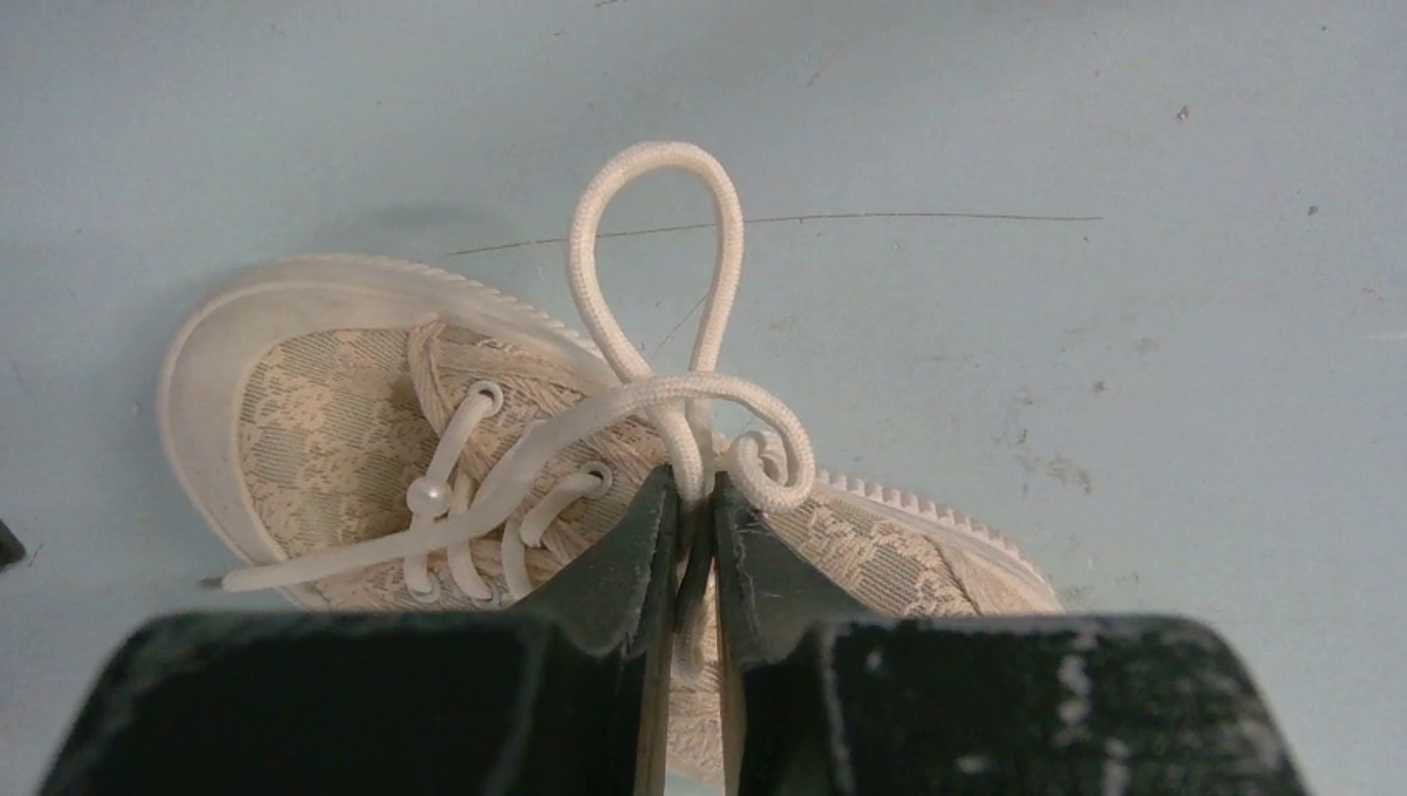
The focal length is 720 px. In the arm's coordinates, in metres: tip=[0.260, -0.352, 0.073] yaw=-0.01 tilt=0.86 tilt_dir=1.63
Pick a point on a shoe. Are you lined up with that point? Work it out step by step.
Shoe: at (412, 440)
Spot straight below the gripper: (716, 453)
Offset right in the picture ~ -0.075 m
Offset up in the picture ~ 0.007 m
Picture right, in the arm's axes = (cos(yaw), sin(yaw)) = (cos(-0.01), sin(-0.01)) = (1.000, -0.010)
Picture up, in the arm's axes = (-sin(yaw), cos(yaw)) = (0.010, 1.000)
Move = offset right * picture right + offset up * picture up = -0.075 * (1.000, -0.010) + 0.007 * (0.010, 1.000) = (-0.075, 0.008) m
New position = tip + move = (0.260, -0.352) + (-0.075, 0.008) = (0.185, -0.344) m
Distance to move = sqrt((-0.075)**2 + 0.008**2) = 0.075 m
Lined up (within 0.02 m)? 0.075 >= 0.02, so no
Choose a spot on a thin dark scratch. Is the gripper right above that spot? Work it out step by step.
Thin dark scratch: at (818, 216)
Spot straight below the gripper: (716, 453)
Offset right in the picture ~ 0.030 m
Offset up in the picture ~ 0.069 m
Picture right, in the arm's axes = (cos(yaw), sin(yaw)) = (cos(-0.01), sin(-0.01)) = (1.000, -0.010)
Picture up, in the arm's axes = (-sin(yaw), cos(yaw)) = (0.010, 1.000)
Move = offset right * picture right + offset up * picture up = 0.030 * (1.000, -0.010) + 0.069 * (0.010, 1.000) = (0.031, 0.069) m
New position = tip + move = (0.260, -0.352) + (0.031, 0.069) = (0.291, -0.283) m
Distance to move = sqrt(0.031**2 + 0.069**2) = 0.076 m
Lined up (within 0.02 m)? 0.076 >= 0.02, so no
